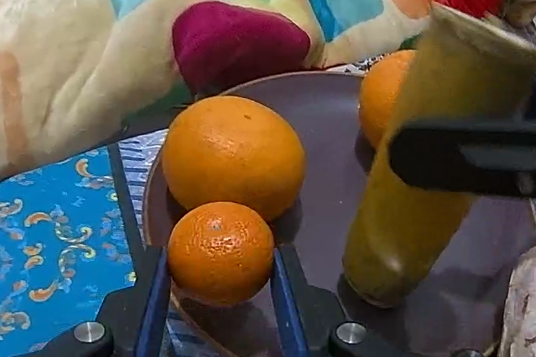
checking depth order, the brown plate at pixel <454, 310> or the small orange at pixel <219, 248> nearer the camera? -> the small orange
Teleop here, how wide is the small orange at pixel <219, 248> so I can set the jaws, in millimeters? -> 30 millimeters
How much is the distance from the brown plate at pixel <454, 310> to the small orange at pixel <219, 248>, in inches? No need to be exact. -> 4 inches
